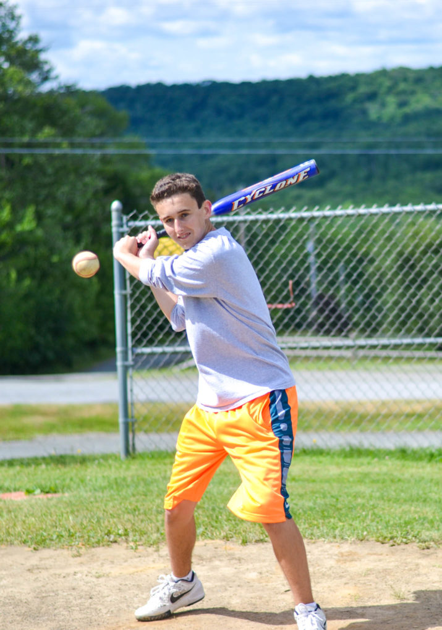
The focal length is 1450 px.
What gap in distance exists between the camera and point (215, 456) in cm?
619

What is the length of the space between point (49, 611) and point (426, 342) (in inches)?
245

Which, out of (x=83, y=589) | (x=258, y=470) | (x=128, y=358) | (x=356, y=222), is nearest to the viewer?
(x=258, y=470)

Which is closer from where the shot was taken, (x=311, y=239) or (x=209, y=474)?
(x=209, y=474)

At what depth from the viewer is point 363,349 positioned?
54.8 ft

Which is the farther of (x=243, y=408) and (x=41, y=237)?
(x=41, y=237)

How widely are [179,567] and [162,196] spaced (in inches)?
66.7

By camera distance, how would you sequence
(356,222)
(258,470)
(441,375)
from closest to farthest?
1. (258,470)
2. (441,375)
3. (356,222)

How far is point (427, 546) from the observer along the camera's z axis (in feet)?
25.9

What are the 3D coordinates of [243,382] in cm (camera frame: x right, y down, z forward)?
(9, 27, 584)

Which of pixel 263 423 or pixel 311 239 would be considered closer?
pixel 263 423

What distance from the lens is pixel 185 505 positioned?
6.23 metres

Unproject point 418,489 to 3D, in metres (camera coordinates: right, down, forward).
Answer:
(1.38, 1.22, 10.16)

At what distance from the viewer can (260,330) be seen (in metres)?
5.88

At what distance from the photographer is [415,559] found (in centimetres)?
757

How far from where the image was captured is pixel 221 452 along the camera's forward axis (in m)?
6.17

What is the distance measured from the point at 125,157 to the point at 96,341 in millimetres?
28358

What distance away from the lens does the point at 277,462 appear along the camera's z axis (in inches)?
222

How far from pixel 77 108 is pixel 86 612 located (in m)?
51.7

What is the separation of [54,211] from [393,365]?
2090cm

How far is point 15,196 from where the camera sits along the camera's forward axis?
1860 inches

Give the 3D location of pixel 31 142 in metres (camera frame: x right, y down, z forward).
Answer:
(-6.48, -5.92, 49.62)

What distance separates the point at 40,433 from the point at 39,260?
25.9 meters
